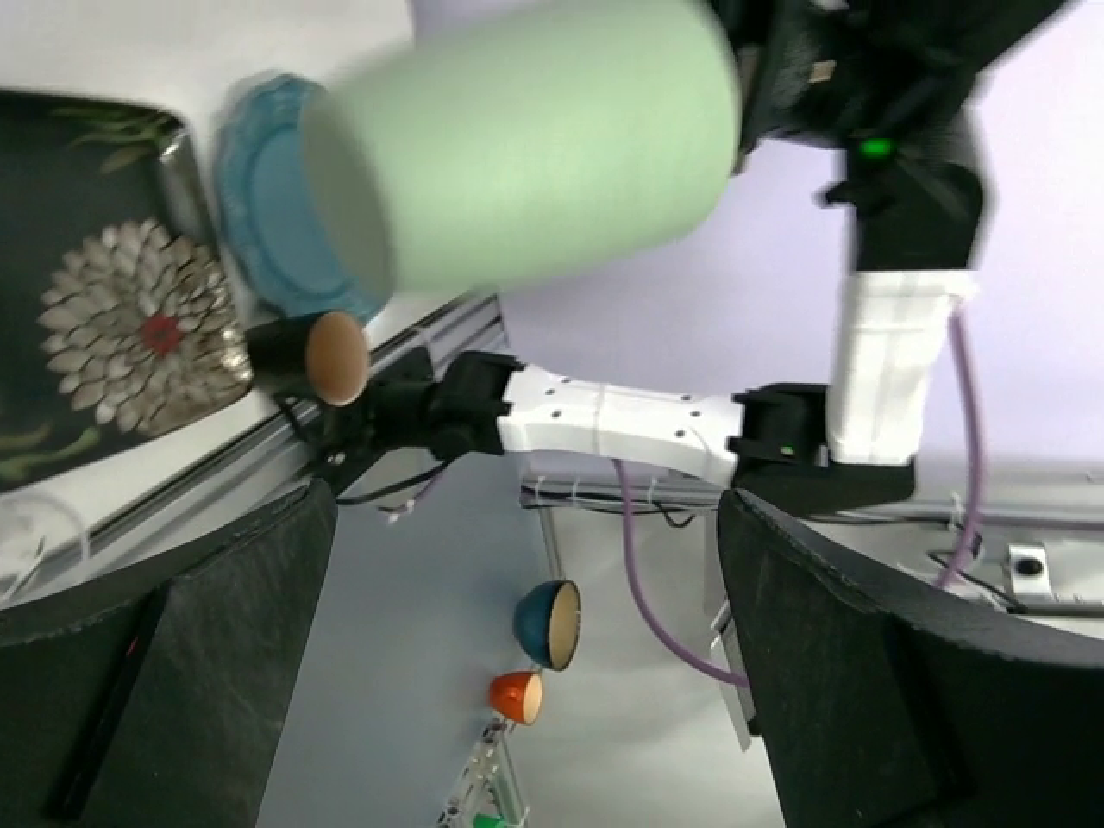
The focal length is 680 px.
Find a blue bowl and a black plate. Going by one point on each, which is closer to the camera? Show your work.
Blue bowl: pixel (549, 613), depth ≈ 89.0 cm
Black plate: pixel (125, 345), depth ≈ 40.9 cm
Depths: 40.9 < 89.0
Answer: black plate
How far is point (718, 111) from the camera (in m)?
0.188
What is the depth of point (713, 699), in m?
1.191
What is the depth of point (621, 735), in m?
1.318
